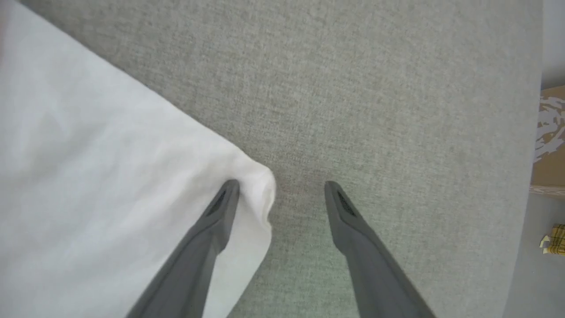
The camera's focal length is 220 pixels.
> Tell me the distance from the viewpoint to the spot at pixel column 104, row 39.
It's roughly 7.7 cm from the lens.
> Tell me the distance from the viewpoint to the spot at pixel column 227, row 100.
It's roughly 9.0 cm from the lens.
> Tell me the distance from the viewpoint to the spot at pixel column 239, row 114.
It's roughly 9.2 cm from the lens.
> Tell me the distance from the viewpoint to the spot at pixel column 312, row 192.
It's roughly 10.4 cm from the lens.
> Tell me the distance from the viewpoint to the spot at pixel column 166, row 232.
It's roughly 8.6 cm from the lens.
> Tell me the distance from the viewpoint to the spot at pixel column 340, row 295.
It's roughly 11.3 cm from the lens.
